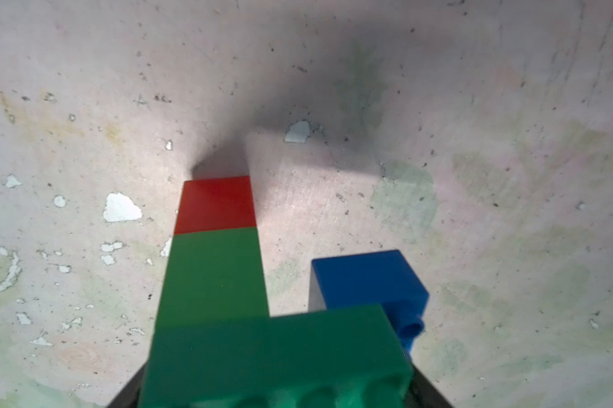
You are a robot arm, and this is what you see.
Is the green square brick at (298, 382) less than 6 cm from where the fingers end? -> Yes.
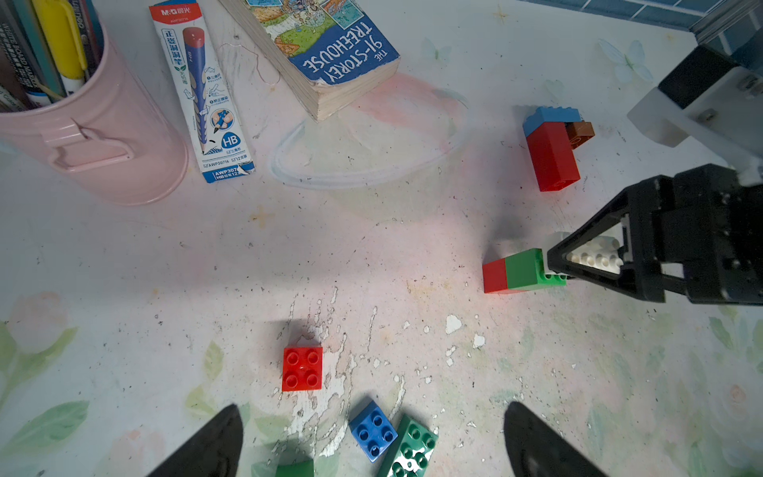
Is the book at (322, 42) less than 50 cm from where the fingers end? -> Yes.
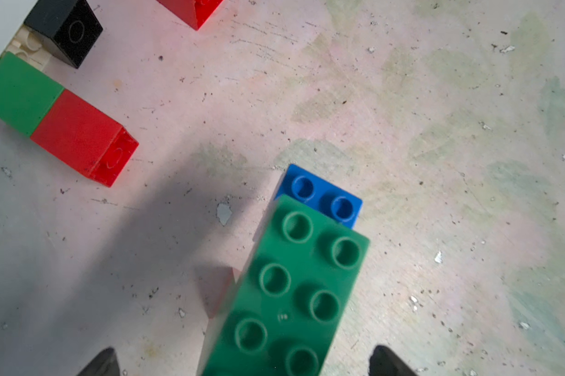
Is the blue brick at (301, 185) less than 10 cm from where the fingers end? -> Yes.
